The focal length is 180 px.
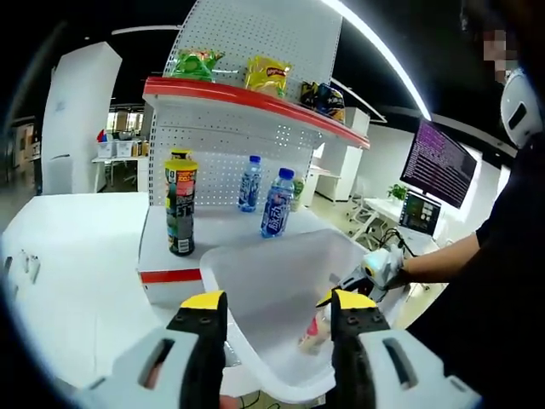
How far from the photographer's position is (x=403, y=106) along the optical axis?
2880mm

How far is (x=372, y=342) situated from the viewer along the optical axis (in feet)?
0.15

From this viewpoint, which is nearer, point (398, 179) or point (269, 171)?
point (269, 171)

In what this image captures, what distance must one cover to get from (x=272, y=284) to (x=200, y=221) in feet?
0.95

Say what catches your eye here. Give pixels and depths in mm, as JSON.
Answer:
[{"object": "white counter shelf", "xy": [213, 228], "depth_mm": 511}]

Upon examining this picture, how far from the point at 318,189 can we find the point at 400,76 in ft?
11.85

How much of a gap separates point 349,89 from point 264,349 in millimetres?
3988

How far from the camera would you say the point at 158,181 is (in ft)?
1.76

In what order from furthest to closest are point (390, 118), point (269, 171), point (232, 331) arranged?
point (390, 118), point (269, 171), point (232, 331)

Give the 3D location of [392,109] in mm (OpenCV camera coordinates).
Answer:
(2752, -2348, 3203)

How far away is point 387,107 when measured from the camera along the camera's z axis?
10.812ft

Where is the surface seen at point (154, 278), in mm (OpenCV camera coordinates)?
(-257, 148, 287)

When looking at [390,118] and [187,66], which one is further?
[390,118]

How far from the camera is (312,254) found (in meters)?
0.49

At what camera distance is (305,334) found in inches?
13.58

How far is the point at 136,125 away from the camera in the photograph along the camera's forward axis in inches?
141.86

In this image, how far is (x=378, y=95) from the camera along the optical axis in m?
3.03

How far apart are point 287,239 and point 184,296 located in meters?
0.31
